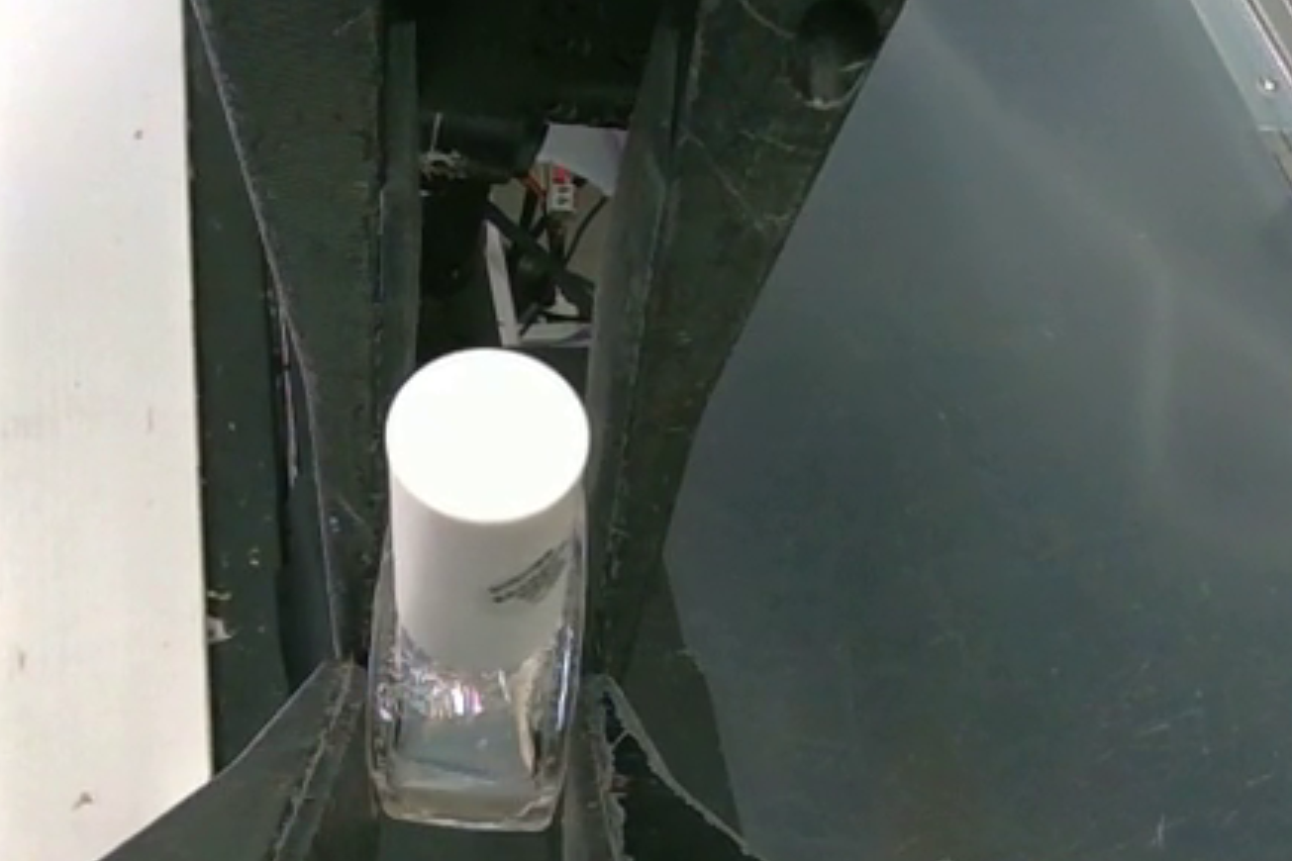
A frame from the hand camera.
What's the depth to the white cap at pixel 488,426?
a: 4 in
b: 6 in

a

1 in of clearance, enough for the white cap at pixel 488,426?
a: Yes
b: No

a

